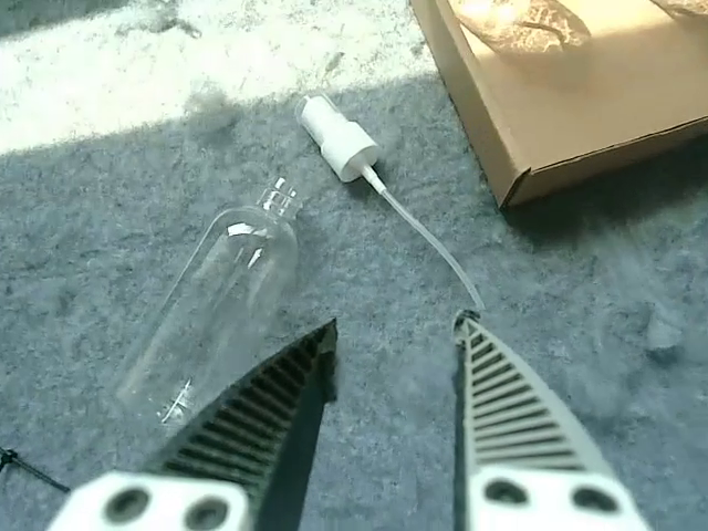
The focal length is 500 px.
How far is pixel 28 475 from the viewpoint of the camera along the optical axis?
0.23m

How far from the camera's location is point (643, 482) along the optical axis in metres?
0.20

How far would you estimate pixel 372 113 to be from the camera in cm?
24.1

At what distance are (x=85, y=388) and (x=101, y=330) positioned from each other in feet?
0.09

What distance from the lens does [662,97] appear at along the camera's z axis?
22.7 centimetres

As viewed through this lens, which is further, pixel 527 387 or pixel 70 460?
pixel 70 460

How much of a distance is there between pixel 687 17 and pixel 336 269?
7.96 inches

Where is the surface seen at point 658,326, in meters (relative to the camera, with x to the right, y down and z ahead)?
(0.128, 0.026, 0.209)

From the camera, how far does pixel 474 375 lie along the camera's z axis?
10.9 centimetres

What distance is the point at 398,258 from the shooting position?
22.7 centimetres

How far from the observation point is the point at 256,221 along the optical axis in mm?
237

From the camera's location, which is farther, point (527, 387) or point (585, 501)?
point (527, 387)

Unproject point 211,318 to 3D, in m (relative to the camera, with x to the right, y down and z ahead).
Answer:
(-0.065, 0.024, 0.231)

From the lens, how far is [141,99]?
0.842 feet

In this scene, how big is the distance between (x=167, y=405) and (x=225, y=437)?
150 millimetres

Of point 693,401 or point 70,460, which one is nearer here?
point 693,401

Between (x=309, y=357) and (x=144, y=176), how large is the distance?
172mm

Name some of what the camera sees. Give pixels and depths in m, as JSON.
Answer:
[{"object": "grey carpet", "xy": [620, 333], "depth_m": 0.210}, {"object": "uncapped bottle", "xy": [216, 316], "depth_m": 0.231}]
